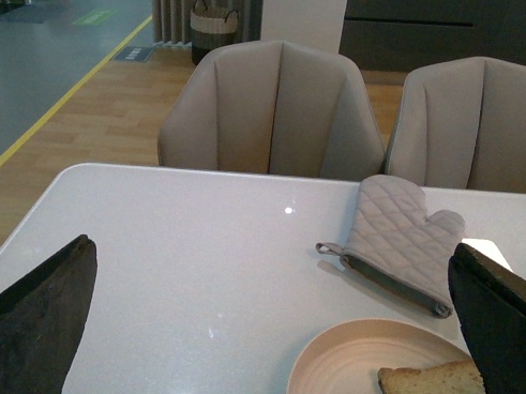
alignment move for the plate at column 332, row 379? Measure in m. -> Aiming the tool tip at the plate at column 332, row 379 without moving forward requires 0.10 meters right and 0.34 meters down.
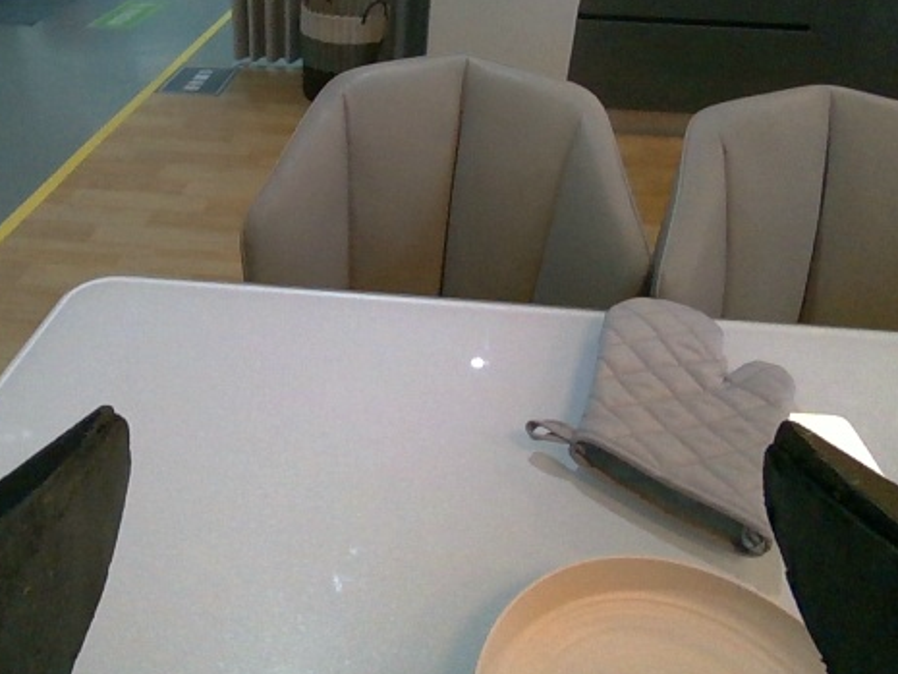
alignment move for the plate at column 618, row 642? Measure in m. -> Aiming the tool tip at the plate at column 618, row 642 without moving forward requires 0.14 meters right and 0.34 meters down.
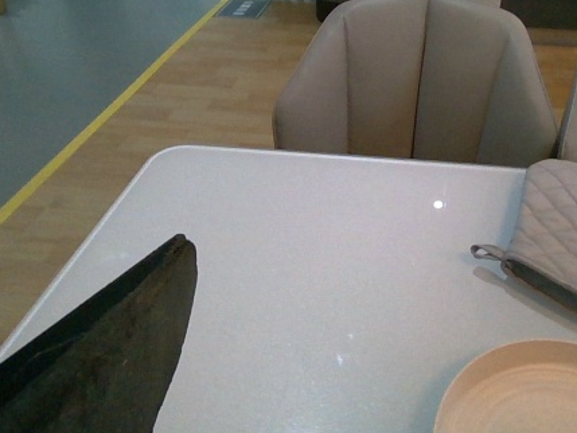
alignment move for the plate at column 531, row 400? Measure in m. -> Aiming the tool tip at the plate at column 531, row 400 without moving forward requires 0.13 meters right and 0.34 meters down.
